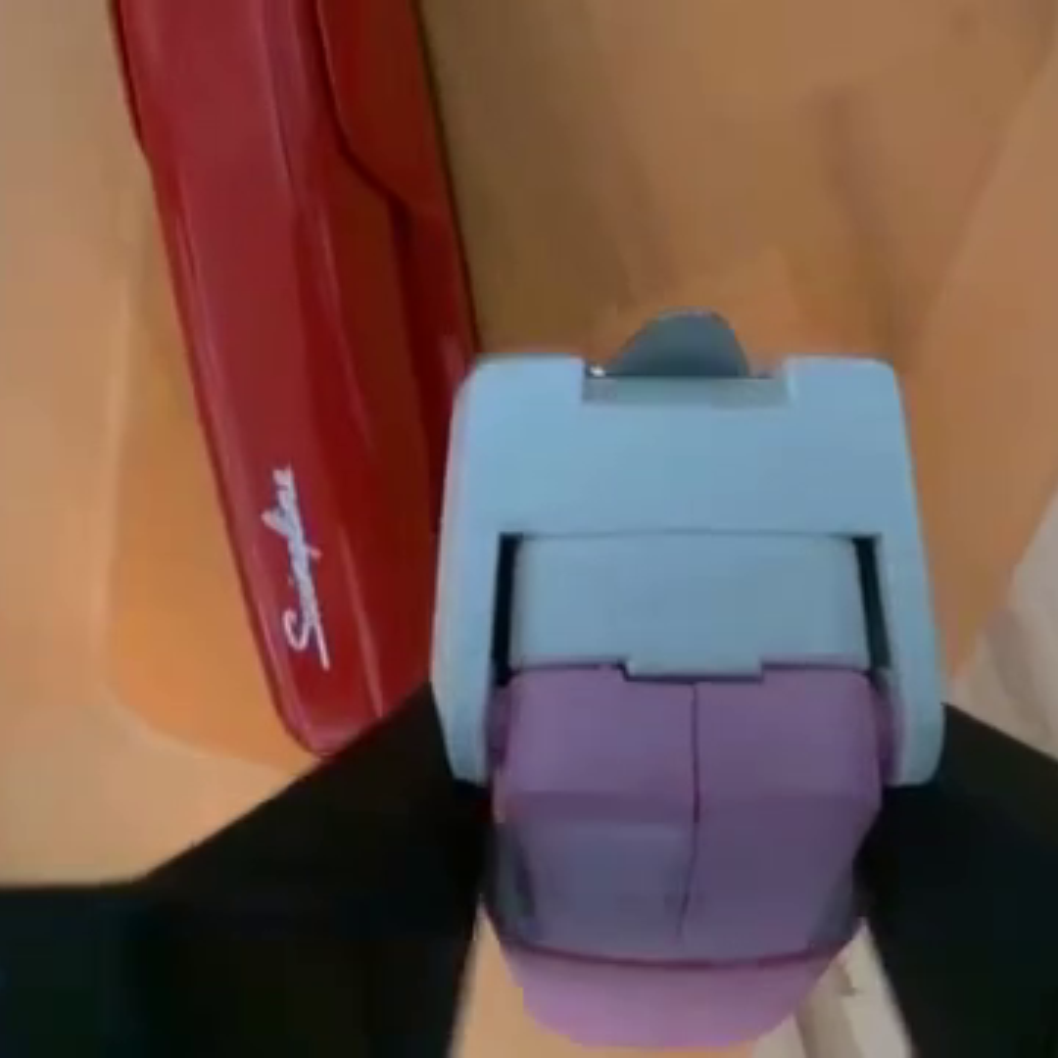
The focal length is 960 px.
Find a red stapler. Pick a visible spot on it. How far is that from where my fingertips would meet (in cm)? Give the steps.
Where the fingertips would meet: pixel (666, 705), depth ≈ 11.0 cm
Red stapler: pixel (295, 380), depth ≈ 14.9 cm
Forward = object depth − fingertip depth = 14.9 − 11.0 = 3.9 cm
Right of the fingertips ≈ -5.4 cm
Down from the fingertips ≈ -4.4 cm
Distance = √(forward² + right² + down²) = √(3.9² + (-5.4)² + (-4.4)²) = 8.0 cm
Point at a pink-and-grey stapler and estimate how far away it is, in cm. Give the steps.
Location: (674, 662)
Opposite edges: (442, 717), (936, 643)
Apparent size = √((936 − 442)² + (717 − 643)²) = 500 px
True size ≈ 4.1 cm
Depth = focal length × true size ÷ apparent size = 960 × 4.1 ÷ 500 = 7.9 cm
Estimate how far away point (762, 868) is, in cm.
7.6
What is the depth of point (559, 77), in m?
0.177
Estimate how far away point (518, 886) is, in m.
0.080
